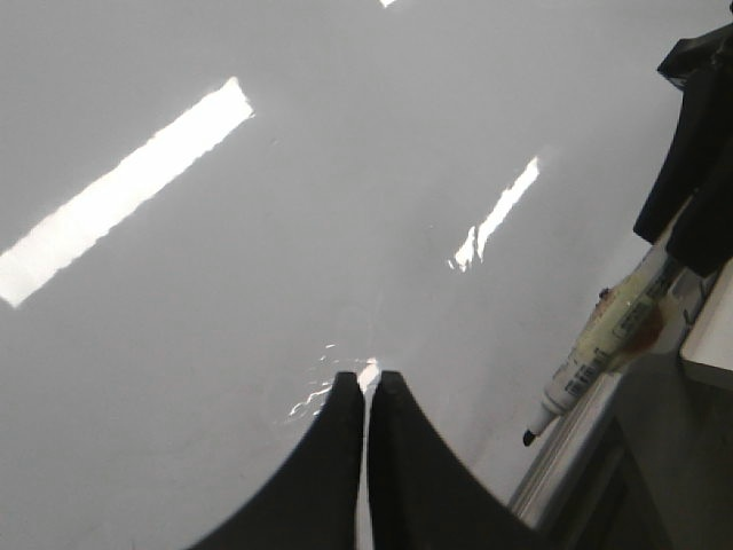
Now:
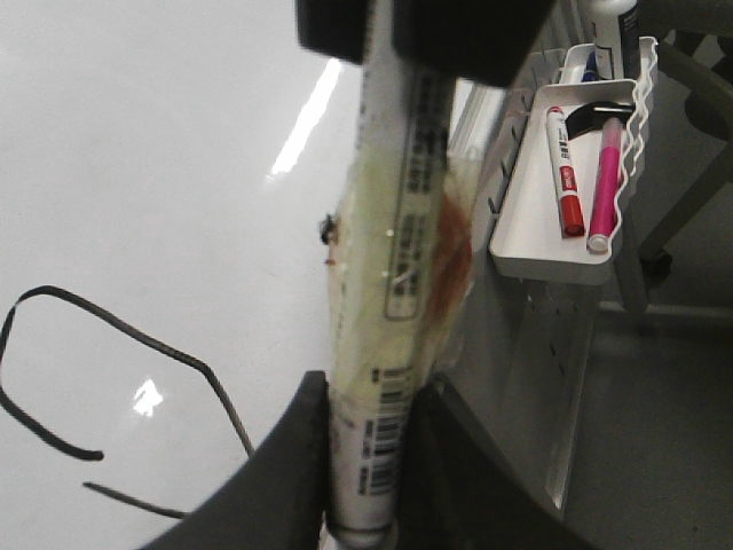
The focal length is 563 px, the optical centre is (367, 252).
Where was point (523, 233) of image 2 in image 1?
[712, 347]
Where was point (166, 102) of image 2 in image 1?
[469, 209]
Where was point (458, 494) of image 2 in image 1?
on the gripper
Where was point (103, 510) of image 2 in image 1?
hidden
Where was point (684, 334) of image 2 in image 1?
out of view
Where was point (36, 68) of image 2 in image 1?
[403, 183]
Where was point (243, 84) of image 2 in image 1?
[515, 202]
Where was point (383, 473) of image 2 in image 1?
moved
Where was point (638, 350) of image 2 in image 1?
out of view
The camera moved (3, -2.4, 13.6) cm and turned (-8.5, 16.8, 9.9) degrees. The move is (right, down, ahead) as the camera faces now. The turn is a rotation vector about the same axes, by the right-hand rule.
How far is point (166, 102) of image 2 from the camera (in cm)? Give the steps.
Match in image 1: (469, 209)
Lens distortion: small
Corrected for the turn = (469, 209) rotated by (8.5, -16.8, -9.9) degrees = (287, 121)
Shift in x = 287 − 166 = 121 px
Pixels from centre = 287 − 367 = -80 px
Depth = (focal length × move right − pixels from centre × move ahead) ÷ shift = (563 × 3 − (-80) × 13.6) ÷ 121 = (1689 − (-1088)) ÷ 121 = 2777 ÷ 121 = 23.0 cm
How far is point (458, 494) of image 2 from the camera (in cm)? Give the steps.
Match in image 1: it moves with the camera, so can't triangulate
Depth by eye ≈ 7.3 cm
